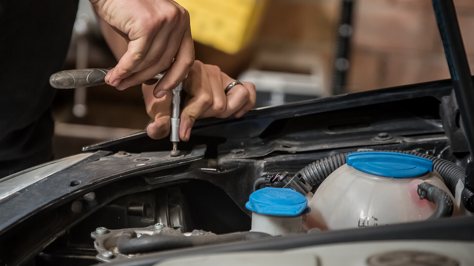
**How long does the small blue cap @ (390, 164) measure from end to end, in mm?**
80 mm

**What depth would a depth sensor at the camera report for the small blue cap @ (390, 164), in mm?**
685 mm

